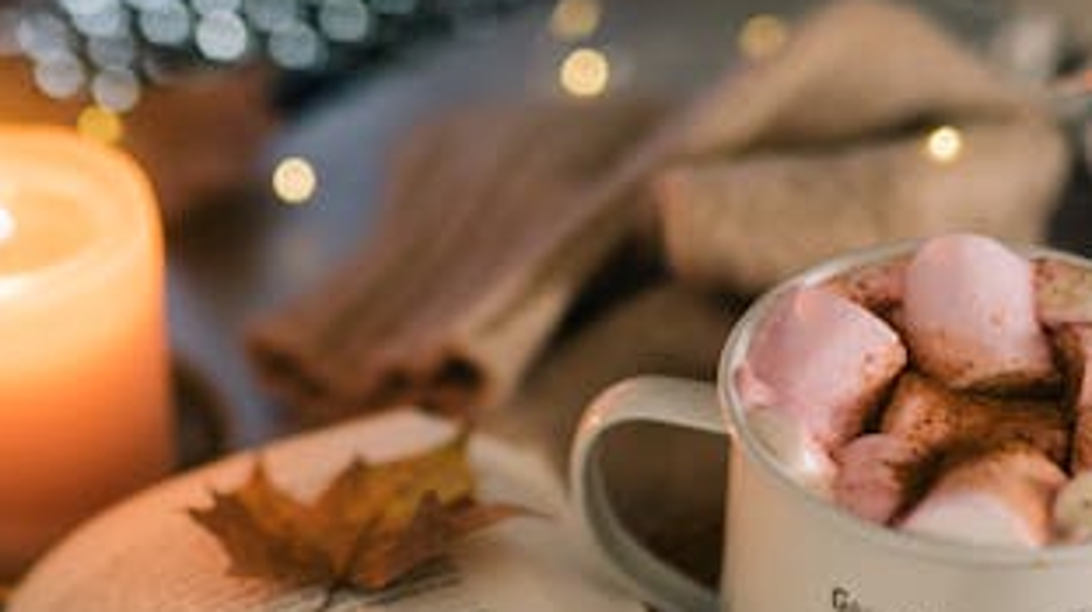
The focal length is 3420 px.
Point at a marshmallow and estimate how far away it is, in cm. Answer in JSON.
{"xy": [971, 417], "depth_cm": 58.0}
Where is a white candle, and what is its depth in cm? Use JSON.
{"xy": [1, 337], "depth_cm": 67.6}
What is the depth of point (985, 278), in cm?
58.6
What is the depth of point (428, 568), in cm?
64.3
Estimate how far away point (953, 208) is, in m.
0.733
